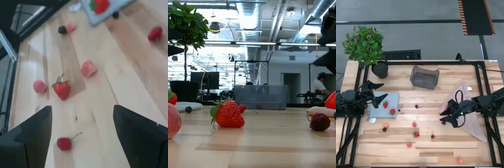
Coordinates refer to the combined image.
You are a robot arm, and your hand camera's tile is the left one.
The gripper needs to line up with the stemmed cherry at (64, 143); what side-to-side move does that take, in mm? left by 17
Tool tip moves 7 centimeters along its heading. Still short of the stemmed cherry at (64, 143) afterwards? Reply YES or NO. YES.
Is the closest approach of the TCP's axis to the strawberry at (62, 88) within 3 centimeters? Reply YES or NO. NO.
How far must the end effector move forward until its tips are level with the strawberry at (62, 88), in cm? 17.5
